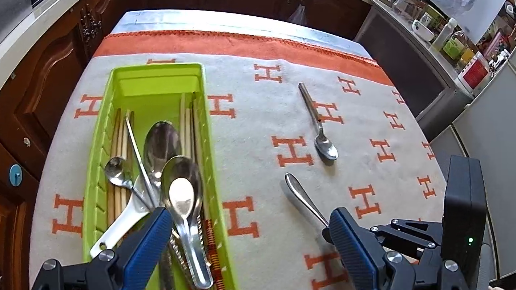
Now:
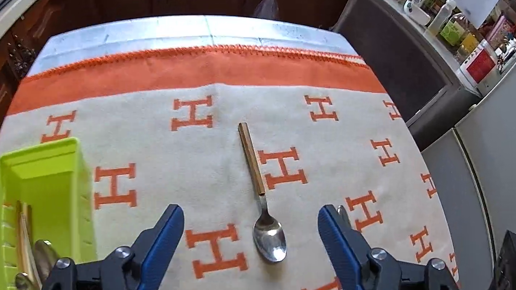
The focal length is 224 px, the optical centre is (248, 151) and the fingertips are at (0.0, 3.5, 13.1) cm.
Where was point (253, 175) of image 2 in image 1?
[312, 112]
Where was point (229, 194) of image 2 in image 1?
[298, 120]
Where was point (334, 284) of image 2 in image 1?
[369, 190]
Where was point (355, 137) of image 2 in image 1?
[373, 106]
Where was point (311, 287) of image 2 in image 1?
[354, 186]
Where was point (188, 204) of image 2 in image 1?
[271, 121]
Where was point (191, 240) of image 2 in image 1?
[276, 142]
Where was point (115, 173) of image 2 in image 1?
[217, 98]
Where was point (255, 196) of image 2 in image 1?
[314, 123]
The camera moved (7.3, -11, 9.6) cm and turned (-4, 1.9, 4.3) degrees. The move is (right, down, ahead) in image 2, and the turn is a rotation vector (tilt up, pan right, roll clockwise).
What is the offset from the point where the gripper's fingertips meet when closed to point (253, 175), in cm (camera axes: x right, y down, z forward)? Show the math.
In image 1: (312, 112)
Lens distortion: small
Without the rotation = (312, 112) rotated by (4, -1.9, -4.3) degrees = (301, 92)
Disparity in y = 92 - 175 = -83 px
Pixels from centre = 92 - 151 = -59 px
Depth = (focal length * move down - pixels from centre * move ahead) / disparity = (224 * (-11) - (-59) * 9.6) / (-83) = (-2464 - (-566.4)) / (-83) = -1897.6 / (-83) = 22.9 cm
Right of the camera = (x - centre x) * depth / focal length = (253 - 248) * 22.9 / 224 = 0.5 cm
Down from the camera = (y - centre y) * depth / focal length = (175 - 151) * 22.9 / 224 = 2.5 cm
Offset = (right, down, depth) - fingertips = (0.5, 2.5, 22.9) - (0.0, 3.5, 13.1) = (0.5, -1.0, 9.8) cm
Between the fingers? no
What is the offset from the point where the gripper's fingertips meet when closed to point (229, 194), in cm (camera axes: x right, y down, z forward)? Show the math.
In image 1: (298, 120)
Lens distortion: small
Without the rotation = (298, 120) rotated by (4, -1.9, -4.3) degrees = (288, 101)
Disparity in y = 101 - 194 = -93 px
Pixels from centre = 101 - 151 = -50 px
Depth = (focal length * move down - pixels from centre * move ahead) / disparity = (224 * (-11) - (-50) * 9.6) / (-93) = (-2464 - (-480)) / (-93) = -1984 / (-93) = 21.3 cm
Right of the camera = (x - centre x) * depth / focal length = (229 - 248) * 21.3 / 224 = -1.8 cm
Down from the camera = (y - centre y) * depth / focal length = (194 - 151) * 21.3 / 224 = 4.1 cm
Offset = (right, down, depth) - fingertips = (-1.8, 4.1, 21.3) - (0.0, 3.5, 13.1) = (-1.8, 0.6, 8.2) cm
Between the fingers? no
